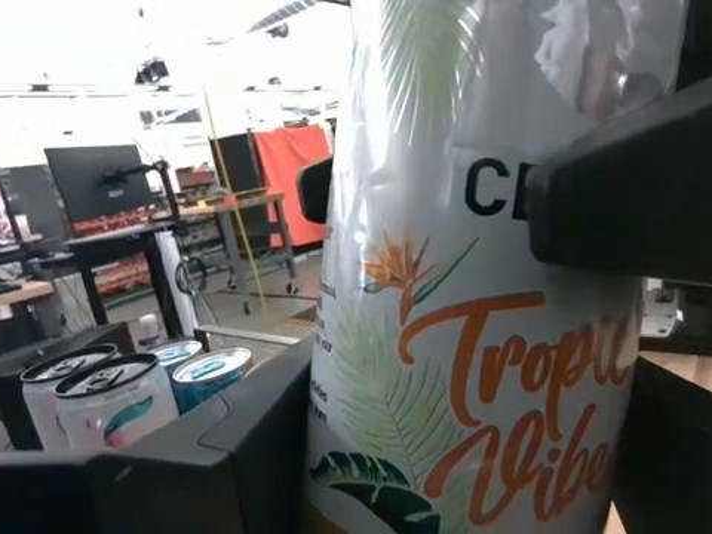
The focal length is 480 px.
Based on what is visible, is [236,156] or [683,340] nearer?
[683,340]

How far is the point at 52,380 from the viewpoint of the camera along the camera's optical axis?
311 mm

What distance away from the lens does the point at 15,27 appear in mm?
4432

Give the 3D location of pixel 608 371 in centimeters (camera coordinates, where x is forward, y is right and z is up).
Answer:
(6.8, 3.8, -1.6)

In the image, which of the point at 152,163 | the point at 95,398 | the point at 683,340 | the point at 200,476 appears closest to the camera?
the point at 200,476

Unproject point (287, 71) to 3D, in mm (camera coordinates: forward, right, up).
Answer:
(5360, -737, 2129)

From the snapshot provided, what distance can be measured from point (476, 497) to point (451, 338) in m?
0.023

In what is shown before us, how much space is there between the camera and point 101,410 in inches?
10.72

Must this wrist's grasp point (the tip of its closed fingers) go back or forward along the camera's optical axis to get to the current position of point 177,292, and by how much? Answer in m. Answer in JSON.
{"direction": "forward", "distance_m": 3.479}

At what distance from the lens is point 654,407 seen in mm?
70

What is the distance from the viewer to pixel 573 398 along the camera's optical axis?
6.6cm

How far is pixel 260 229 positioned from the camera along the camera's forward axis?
508.2 cm

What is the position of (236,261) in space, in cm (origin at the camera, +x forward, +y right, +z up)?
(491.9, -116.6, 5.0)

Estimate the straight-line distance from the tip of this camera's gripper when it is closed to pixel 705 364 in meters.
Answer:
0.580

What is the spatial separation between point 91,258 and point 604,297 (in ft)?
11.769

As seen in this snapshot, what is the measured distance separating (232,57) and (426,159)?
5689mm

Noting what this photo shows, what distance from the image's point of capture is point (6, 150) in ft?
14.361

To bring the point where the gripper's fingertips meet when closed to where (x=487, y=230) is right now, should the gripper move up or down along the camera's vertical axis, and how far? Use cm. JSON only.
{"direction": "up", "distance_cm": 2.5}

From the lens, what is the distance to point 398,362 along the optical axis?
0.222 ft

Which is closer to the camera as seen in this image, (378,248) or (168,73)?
(378,248)

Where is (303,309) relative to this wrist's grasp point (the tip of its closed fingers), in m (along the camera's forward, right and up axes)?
(4.072, -0.458, -0.342)

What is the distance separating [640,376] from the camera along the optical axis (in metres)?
0.077

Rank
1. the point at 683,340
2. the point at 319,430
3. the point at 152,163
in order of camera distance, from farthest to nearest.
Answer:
the point at 152,163 > the point at 683,340 > the point at 319,430

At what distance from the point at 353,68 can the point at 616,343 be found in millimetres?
58

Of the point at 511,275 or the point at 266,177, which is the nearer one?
the point at 511,275

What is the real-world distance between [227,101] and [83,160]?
247.2 centimetres

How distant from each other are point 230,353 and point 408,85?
32.2 centimetres
